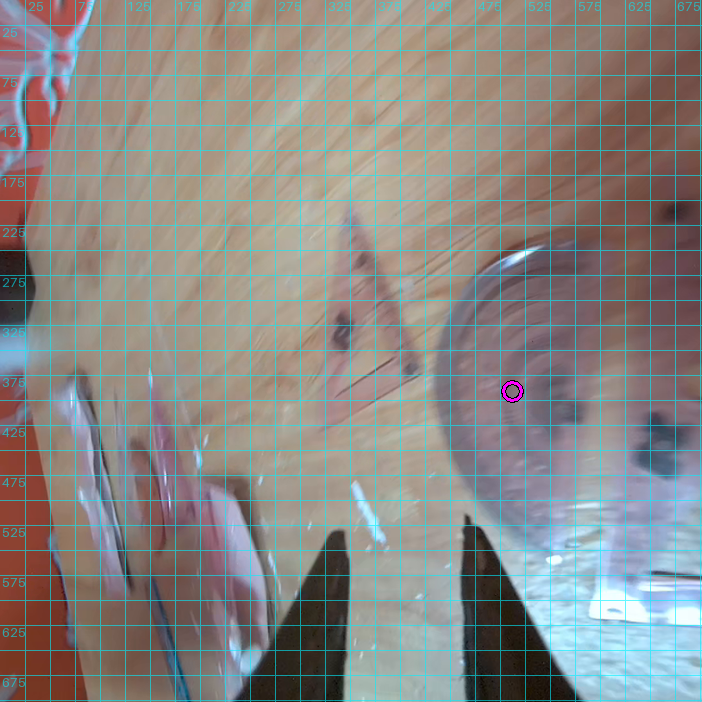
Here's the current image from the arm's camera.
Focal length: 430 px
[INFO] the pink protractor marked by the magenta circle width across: 57 mm
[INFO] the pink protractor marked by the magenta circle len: 95 mm
